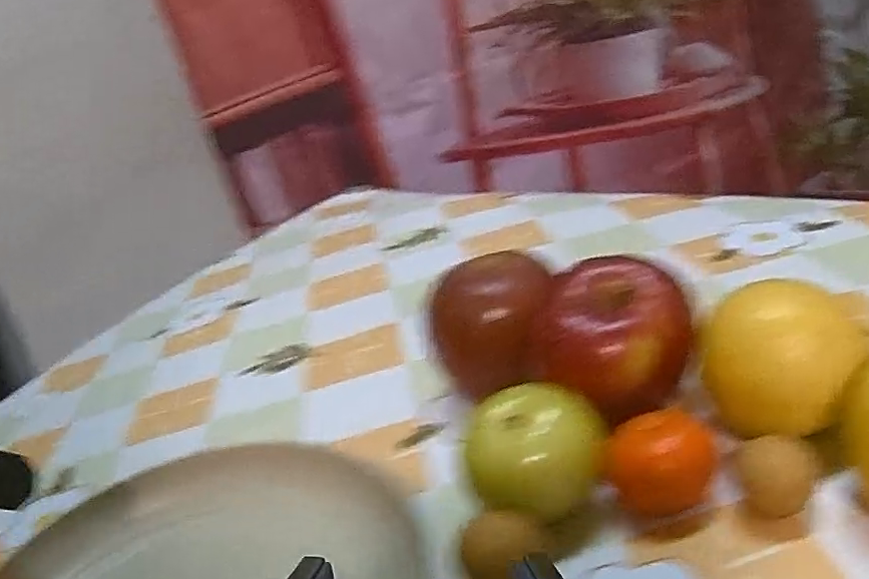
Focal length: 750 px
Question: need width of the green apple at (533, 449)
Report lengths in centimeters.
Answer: 4.3 cm

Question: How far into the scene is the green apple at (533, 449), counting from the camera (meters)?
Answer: 0.223 m

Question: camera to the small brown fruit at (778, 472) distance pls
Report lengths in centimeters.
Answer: 20.1 cm

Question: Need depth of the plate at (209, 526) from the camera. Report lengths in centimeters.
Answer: 27.8 cm

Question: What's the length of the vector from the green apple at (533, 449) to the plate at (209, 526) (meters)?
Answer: 0.132 m

